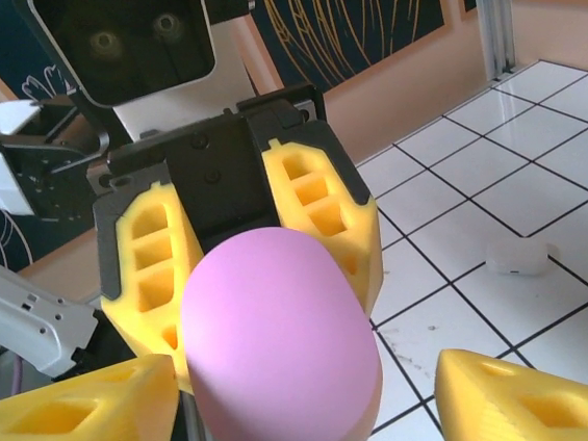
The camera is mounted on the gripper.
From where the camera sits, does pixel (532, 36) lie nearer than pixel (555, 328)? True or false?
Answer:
False
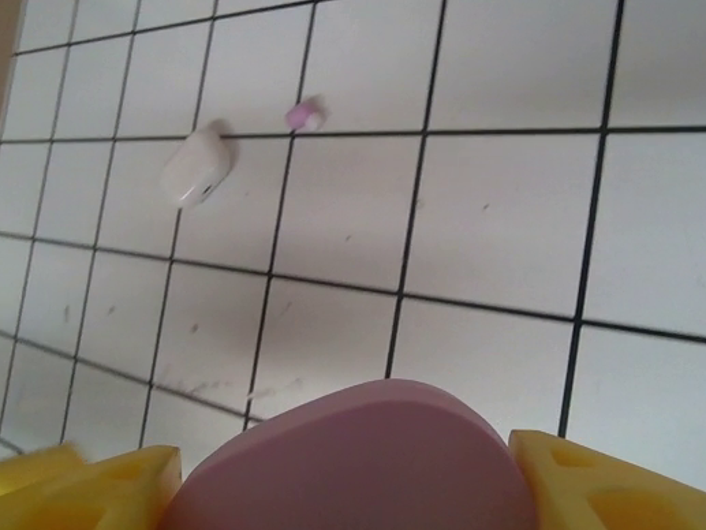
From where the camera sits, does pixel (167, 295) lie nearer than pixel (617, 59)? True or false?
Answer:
False
